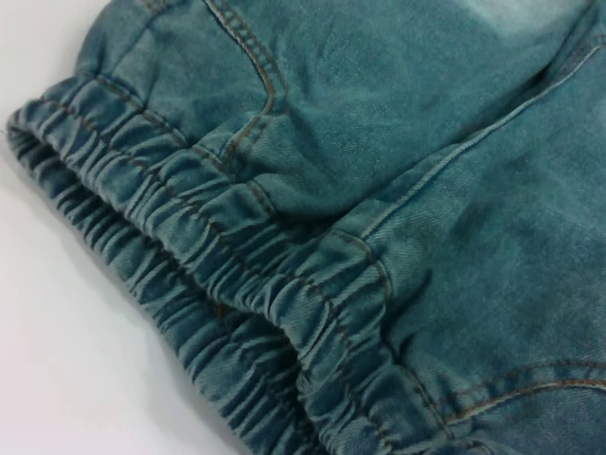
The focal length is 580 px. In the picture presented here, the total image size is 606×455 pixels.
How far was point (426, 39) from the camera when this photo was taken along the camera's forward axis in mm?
324

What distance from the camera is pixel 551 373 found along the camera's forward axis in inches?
9.08

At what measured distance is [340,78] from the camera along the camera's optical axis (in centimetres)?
29.1

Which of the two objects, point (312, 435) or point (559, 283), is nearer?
point (312, 435)

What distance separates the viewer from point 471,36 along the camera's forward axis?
33.6cm

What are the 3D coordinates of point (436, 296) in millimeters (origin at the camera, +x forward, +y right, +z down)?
(245, 59, 28)

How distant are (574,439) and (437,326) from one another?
0.213 ft

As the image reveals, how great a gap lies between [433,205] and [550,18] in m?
0.190

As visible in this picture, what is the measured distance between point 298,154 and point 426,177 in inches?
2.30

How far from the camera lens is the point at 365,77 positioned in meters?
0.295

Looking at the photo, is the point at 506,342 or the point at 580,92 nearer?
the point at 506,342

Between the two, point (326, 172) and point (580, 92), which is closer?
point (326, 172)

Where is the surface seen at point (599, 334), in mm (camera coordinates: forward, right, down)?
(242, 126, 43)

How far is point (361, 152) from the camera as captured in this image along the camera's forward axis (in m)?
0.267

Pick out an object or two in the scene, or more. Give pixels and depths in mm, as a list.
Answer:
- gathered waist (218,283): 225 mm

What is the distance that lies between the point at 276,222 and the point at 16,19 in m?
0.153

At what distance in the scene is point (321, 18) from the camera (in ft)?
1.006

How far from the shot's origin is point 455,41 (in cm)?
33.0
